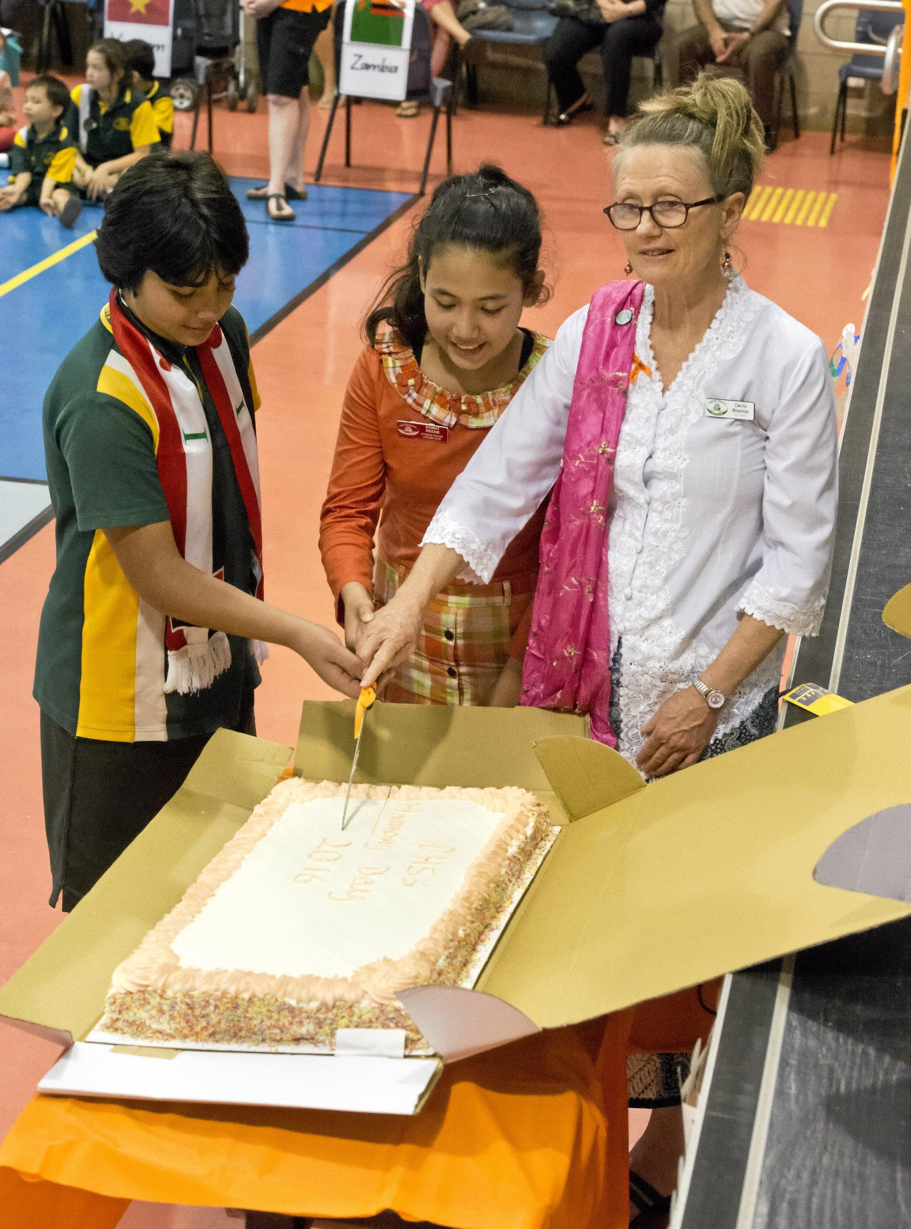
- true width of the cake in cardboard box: 0.36 metres.
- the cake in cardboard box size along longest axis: 0.60 metres.
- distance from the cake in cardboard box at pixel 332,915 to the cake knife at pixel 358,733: 0.32 metres.
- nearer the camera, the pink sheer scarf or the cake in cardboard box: The cake in cardboard box.
